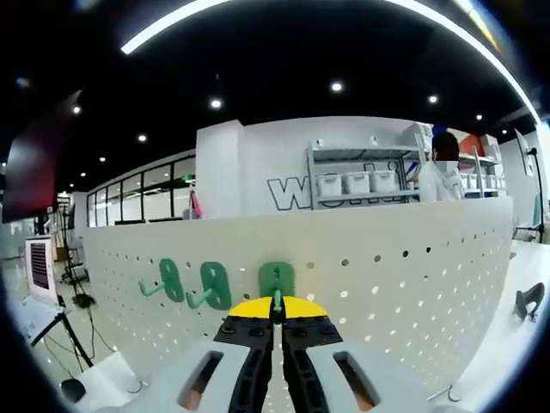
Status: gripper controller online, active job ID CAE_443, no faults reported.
Q: Straight-line distance, pixel (174, 309) to the upright pegboard at (412, 275) (centimeters)?
A: 22.5
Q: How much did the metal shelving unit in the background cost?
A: The photo can't tell us what the shelving unit cost.
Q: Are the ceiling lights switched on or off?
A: The ceiling lights are switched on.
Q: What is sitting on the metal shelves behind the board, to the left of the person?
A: White bins are sitting on the metal shelves.
Q: Please report the distance between the lens and the upright pegboard at (412, 275). (Unit: centimeters)
A: 11.4
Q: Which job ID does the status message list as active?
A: The active job ID is CAE_443.
Q: what is distance of the green hook at (277, 280) to the camera
(Unit: centimeters)
A: 13.0
